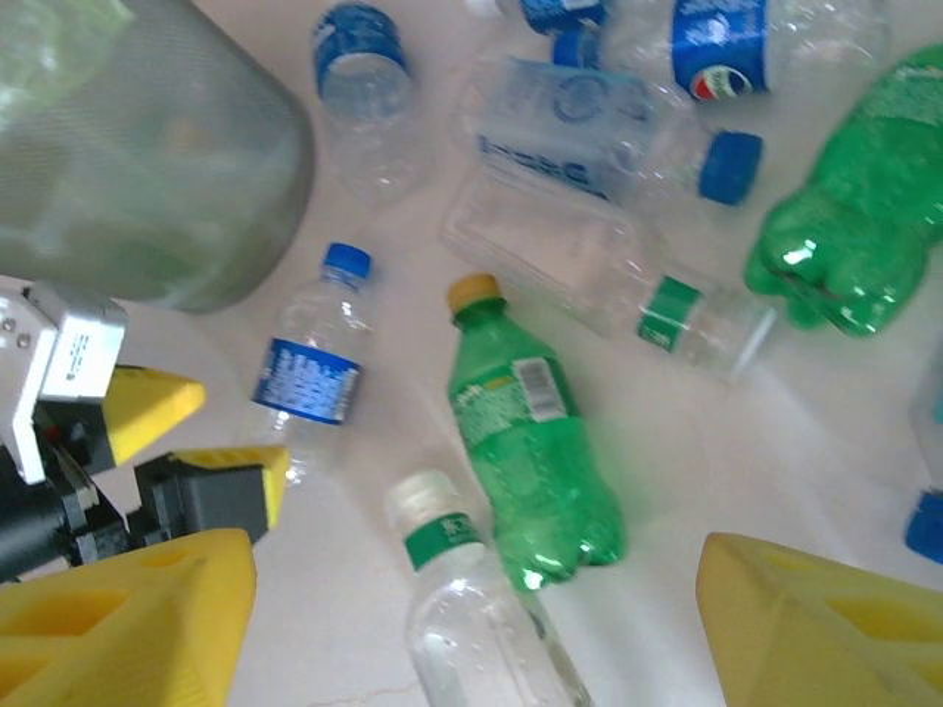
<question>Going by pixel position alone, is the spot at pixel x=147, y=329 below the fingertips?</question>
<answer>No</answer>
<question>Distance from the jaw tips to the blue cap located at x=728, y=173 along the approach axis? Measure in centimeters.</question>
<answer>Approximately 20.4 centimeters</answer>
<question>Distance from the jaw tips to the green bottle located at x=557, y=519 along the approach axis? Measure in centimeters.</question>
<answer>Approximately 12.4 centimeters</answer>
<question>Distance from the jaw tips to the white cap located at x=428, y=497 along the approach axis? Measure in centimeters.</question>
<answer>Approximately 17.3 centimeters</answer>
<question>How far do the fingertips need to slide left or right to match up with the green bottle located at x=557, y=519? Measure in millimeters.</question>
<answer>Right: 36 millimeters</answer>
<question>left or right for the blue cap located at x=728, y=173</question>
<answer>Right</answer>
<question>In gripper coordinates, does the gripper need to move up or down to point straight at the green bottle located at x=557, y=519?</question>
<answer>Down</answer>
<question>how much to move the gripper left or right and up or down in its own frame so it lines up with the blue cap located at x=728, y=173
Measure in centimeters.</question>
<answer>Right: 11.5 centimeters; up: 2.8 centimeters</answer>
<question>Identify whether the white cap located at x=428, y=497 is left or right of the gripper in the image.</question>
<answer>Left</answer>
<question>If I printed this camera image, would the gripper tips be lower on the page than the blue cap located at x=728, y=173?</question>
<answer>Yes</answer>
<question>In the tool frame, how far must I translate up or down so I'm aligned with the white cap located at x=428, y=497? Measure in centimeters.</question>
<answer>Down: 13.6 centimeters</answer>
